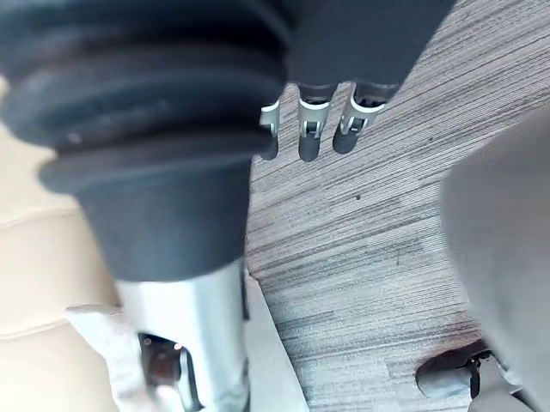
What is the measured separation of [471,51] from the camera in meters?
0.522

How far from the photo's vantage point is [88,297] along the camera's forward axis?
1.417 feet

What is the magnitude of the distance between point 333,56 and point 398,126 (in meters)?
0.584

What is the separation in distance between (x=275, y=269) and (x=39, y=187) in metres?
0.498

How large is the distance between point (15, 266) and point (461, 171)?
1.989ft

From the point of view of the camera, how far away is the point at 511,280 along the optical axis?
97 millimetres

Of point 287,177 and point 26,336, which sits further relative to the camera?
point 287,177

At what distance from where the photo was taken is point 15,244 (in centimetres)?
43.3

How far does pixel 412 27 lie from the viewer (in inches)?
2.38

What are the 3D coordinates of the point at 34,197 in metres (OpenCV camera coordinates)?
(-0.407, -0.032, 0.449)

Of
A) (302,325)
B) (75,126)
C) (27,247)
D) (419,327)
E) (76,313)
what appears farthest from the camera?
(302,325)

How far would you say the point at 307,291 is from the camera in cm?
60.9

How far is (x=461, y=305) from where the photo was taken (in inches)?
19.47

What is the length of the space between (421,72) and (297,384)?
74.7 cm

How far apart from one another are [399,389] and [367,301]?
178 mm

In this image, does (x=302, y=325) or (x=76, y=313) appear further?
(x=302, y=325)

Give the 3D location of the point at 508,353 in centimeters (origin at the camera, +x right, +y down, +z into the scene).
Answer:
(9.8, 5.6, 10.3)

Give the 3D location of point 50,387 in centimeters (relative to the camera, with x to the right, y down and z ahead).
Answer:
(-32.1, 25.3, 37.5)

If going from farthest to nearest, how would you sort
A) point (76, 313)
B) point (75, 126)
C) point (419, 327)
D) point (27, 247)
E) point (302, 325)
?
1. point (302, 325)
2. point (419, 327)
3. point (27, 247)
4. point (76, 313)
5. point (75, 126)

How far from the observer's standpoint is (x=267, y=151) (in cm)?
6.0

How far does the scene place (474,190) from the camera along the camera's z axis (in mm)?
119

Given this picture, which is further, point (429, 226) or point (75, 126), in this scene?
point (429, 226)

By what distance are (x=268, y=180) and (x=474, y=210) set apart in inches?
22.68
